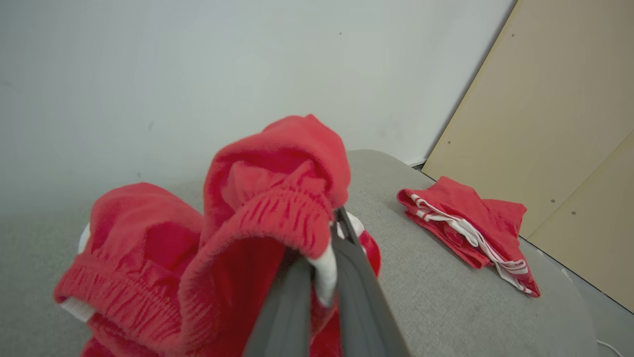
Question: Measure the point at (466, 93) to the point at (486, 312), straight line. Report lengths in inches.
Answer: 46.2 inches

Question: Estimate the real-world distance between the point at (66, 204) and the point at (323, 22). Report lengths in inches.
Answer: 21.7 inches

Question: the depth at the point at (505, 153)? Report lengths in inches.
Answer: 42.8 inches

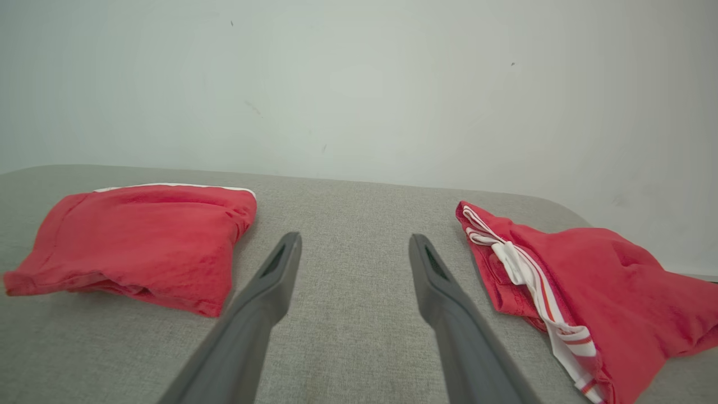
Question: Measure the point at (460, 110) to the point at (447, 168), straight line. Report lengths in inches.
Answer: 5.0 inches

Question: Estimate the real-world distance between the point at (648, 202) and the point at (125, 14). Report lengths in inches.
Answer: 47.8 inches

Question: the depth at the point at (113, 46)? Report lengths in inches.
Answer: 22.7 inches

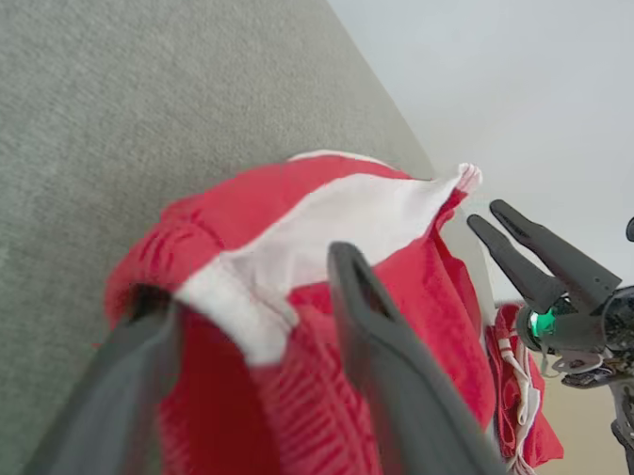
Question: Measure the point at (594, 204) to the point at (34, 218), straight line. Report lengths in inches.
Answer: 42.0 inches

Question: Estimate the real-world distance between the point at (616, 12) and the point at (129, 71). Report lengths in inches.
Answer: 25.1 inches

Question: the depth at the point at (465, 153)? Report lengths in inches.
Answer: 32.4 inches

